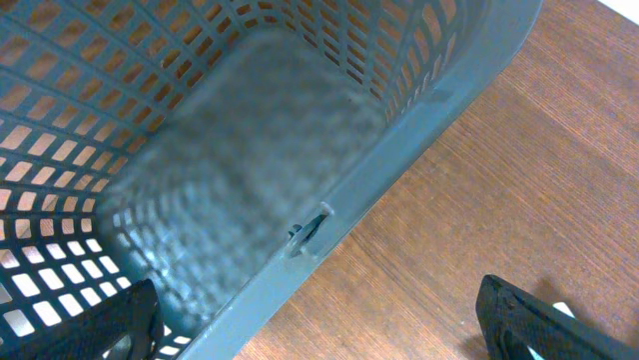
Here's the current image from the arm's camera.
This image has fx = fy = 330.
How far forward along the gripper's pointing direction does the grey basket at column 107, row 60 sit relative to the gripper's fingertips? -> ~23.7 centimetres
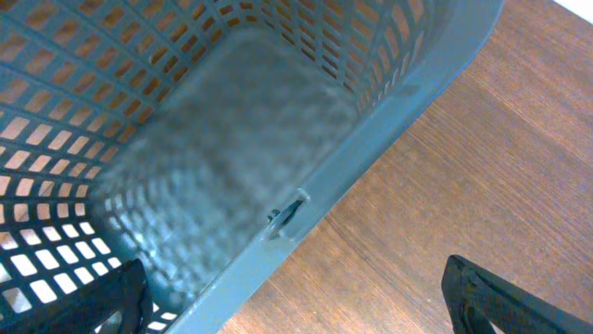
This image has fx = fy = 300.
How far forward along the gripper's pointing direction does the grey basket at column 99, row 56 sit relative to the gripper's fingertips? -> ~23.6 centimetres
